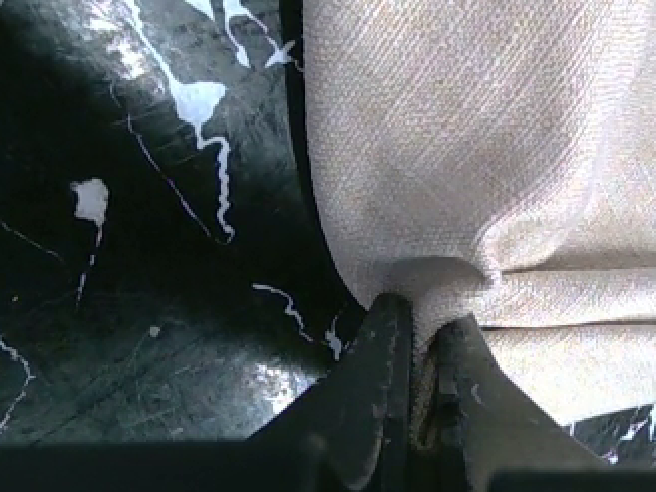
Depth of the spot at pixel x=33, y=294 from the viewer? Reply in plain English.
The distance between the lens and the spot at pixel x=33, y=294 is 121 mm.
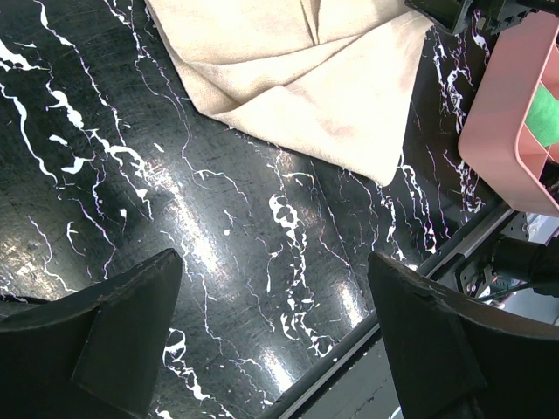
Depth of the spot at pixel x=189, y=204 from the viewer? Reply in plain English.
The distance between the lens and the spot at pixel x=189, y=204 is 295 mm.
